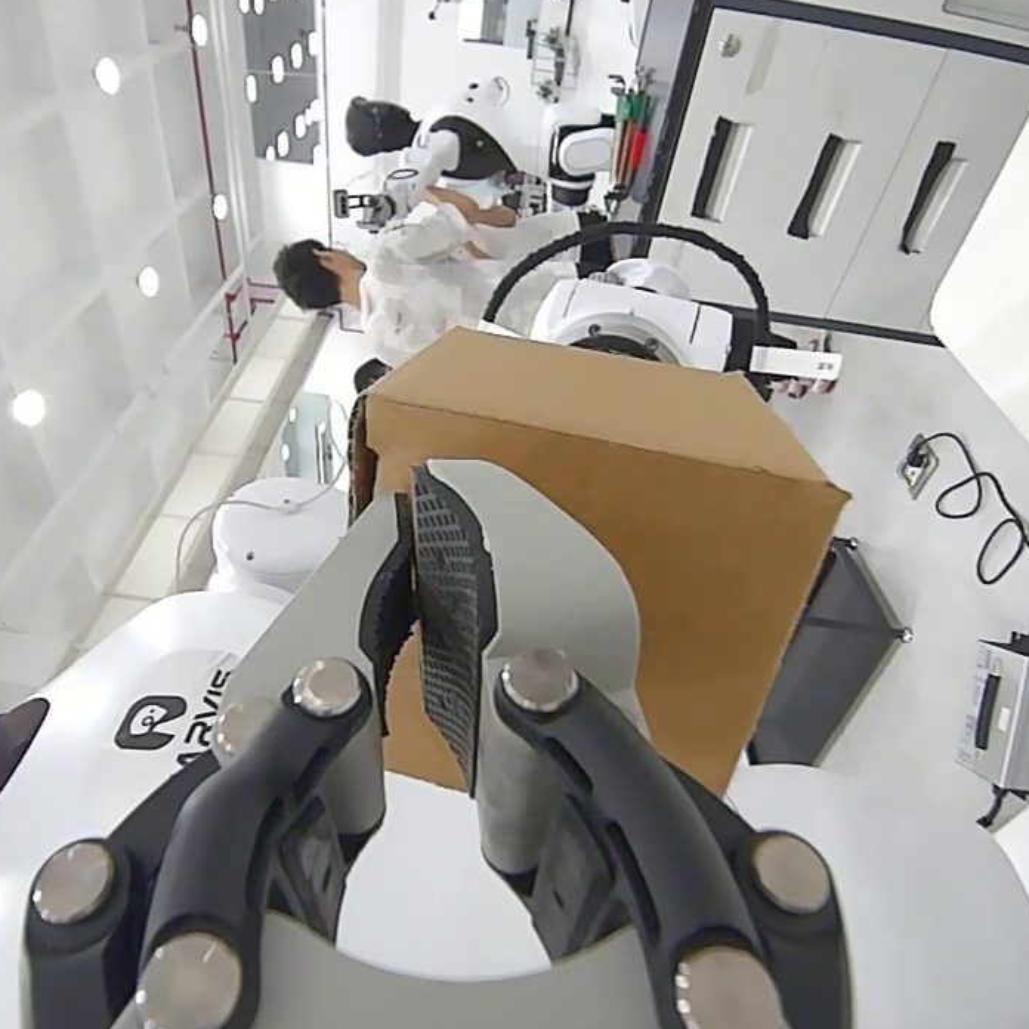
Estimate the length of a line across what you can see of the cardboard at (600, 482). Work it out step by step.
Real size ≈ 9.7 cm
Edge pixels: (431, 346), (790, 636)
Apparent size = √((790 − 431)² + (636 − 346)²) = 461 px
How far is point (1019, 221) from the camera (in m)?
0.541
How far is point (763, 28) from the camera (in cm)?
77.7
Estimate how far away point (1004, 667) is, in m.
1.402
